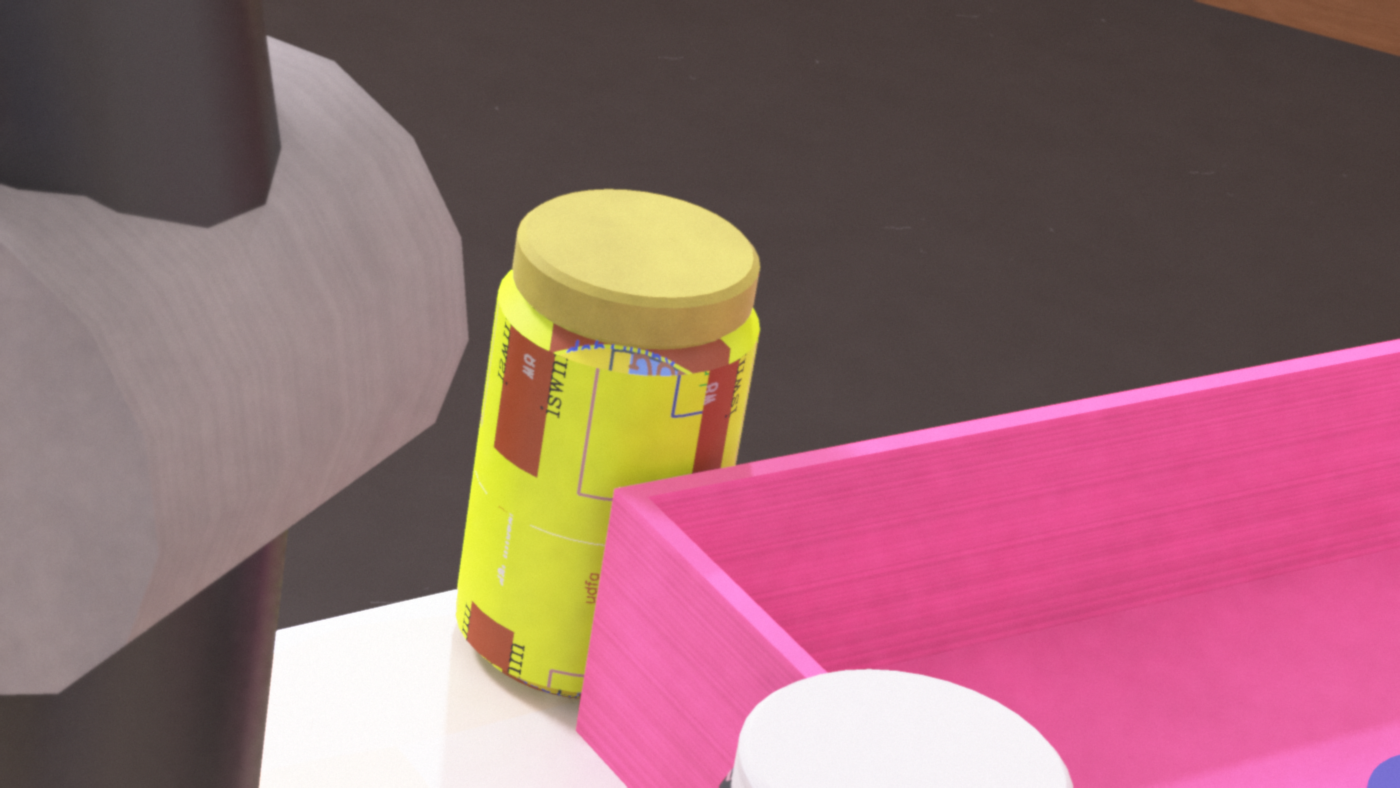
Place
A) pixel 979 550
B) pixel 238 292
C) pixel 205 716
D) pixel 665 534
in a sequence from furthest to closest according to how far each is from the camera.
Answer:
pixel 979 550
pixel 665 534
pixel 205 716
pixel 238 292

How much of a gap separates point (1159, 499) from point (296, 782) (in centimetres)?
26.6

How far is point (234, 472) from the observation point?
67.5 cm

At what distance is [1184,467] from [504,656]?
0.674 feet

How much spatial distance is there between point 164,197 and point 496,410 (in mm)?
281

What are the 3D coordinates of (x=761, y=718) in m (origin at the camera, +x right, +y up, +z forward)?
(0.013, -0.068, 0.764)

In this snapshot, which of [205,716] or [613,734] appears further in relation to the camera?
[613,734]

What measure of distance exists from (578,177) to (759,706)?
7.351ft

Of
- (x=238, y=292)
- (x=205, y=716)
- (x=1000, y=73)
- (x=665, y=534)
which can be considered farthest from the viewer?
(x=1000, y=73)

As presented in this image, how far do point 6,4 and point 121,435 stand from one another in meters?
0.080

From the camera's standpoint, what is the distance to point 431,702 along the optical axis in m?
0.964

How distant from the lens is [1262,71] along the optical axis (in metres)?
3.407

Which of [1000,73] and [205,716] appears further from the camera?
[1000,73]

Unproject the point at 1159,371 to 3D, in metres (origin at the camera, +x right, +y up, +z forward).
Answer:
(0.358, 0.018, 2.848)

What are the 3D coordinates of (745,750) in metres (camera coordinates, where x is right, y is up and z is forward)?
(0.009, -0.074, 0.754)

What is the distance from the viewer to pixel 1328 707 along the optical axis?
1.022 m

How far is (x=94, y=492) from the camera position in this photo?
2.163ft

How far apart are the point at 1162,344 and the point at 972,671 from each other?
1904 millimetres

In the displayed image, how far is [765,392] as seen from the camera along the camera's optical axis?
272.3 cm

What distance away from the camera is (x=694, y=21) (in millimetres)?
3310

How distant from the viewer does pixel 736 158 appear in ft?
10.075

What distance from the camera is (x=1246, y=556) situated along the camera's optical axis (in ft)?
3.507
